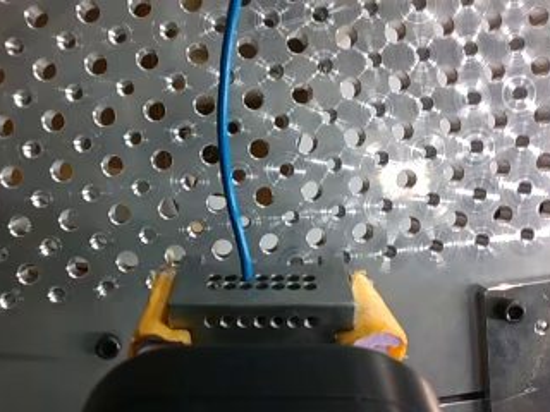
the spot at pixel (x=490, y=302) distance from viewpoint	0.224 m
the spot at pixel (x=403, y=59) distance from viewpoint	0.216 m
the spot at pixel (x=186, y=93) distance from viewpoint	0.208 m
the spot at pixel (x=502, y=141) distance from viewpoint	0.223 m
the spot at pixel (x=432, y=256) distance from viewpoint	0.225 m
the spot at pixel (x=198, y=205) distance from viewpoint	0.212 m
